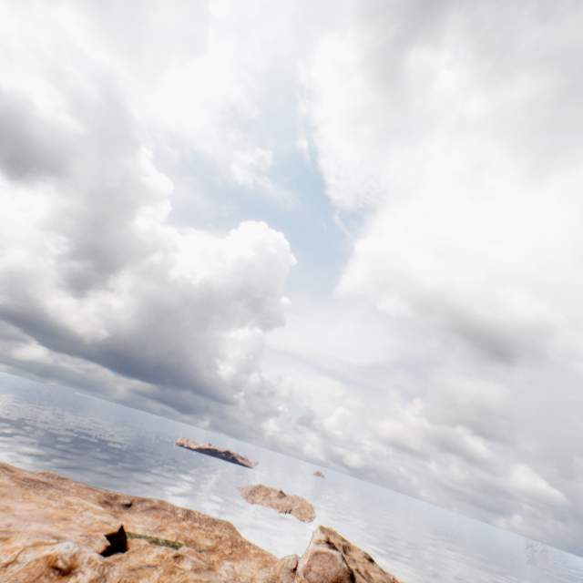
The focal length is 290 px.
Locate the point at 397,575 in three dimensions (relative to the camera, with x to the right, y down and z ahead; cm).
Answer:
(2580, 6899, 7088)

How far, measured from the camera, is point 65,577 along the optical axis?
702 inches

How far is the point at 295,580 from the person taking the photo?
114 feet

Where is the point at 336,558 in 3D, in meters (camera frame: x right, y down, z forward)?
(5.56, 32.96, 35.94)

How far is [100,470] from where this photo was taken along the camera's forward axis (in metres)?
77.1

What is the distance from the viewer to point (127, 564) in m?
20.7

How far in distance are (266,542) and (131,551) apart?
55058 mm

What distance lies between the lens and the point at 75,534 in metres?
24.0

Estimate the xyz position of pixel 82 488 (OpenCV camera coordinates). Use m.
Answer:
(-25.30, 23.87, 35.28)

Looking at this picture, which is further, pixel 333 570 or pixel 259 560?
pixel 259 560

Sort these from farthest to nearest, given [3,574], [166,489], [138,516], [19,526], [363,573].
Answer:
[166,489] → [363,573] → [138,516] → [19,526] → [3,574]

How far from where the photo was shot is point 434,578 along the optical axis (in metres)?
77.1

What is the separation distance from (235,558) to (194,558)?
56.7 feet

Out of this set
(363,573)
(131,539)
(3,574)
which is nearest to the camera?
(3,574)

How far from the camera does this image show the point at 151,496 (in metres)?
70.4

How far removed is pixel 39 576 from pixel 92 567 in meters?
2.80

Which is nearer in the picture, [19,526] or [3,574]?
[3,574]

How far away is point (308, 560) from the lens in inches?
1422

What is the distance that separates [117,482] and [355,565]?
202 feet

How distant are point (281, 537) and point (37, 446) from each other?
228 feet

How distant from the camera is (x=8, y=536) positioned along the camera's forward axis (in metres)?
20.3

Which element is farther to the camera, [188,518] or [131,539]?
[188,518]

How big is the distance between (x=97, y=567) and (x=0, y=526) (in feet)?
28.9
